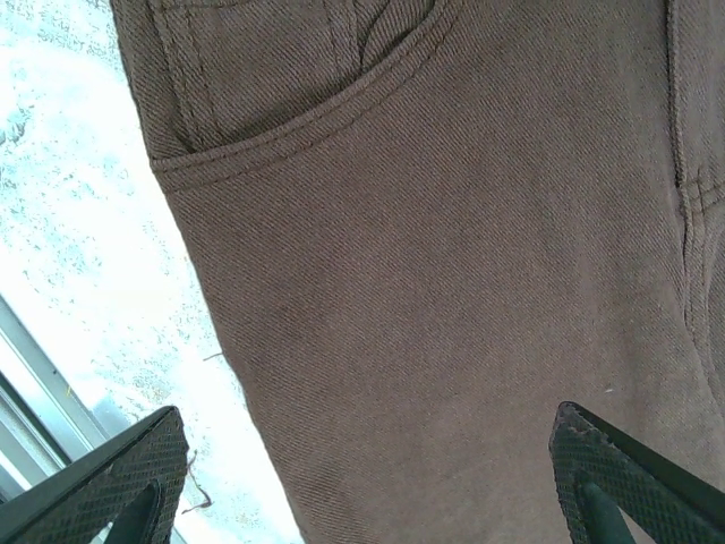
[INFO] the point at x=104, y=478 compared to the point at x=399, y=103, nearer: The point at x=104, y=478.
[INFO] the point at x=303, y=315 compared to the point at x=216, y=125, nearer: The point at x=216, y=125.
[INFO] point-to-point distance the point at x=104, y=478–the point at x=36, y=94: 12.8 centimetres.
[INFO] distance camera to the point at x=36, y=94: 13.7 centimetres.
